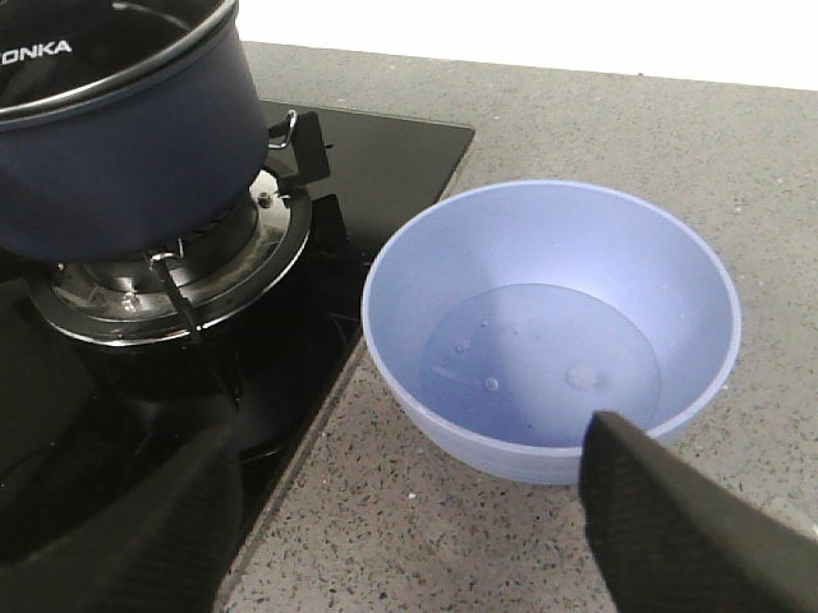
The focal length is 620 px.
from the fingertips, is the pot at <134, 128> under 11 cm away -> No.
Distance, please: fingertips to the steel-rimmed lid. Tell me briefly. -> 24.5 cm, roughly.
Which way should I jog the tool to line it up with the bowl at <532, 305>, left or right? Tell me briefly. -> Right for the bowl.
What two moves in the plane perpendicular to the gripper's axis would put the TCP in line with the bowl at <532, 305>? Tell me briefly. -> The gripper should go 6.4 cm right and 4.9 cm down.
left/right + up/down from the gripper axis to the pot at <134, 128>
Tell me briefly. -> You'd move 11.7 cm left and 4.2 cm up.
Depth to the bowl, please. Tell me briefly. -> It's roughly 32.5 cm from the lens.
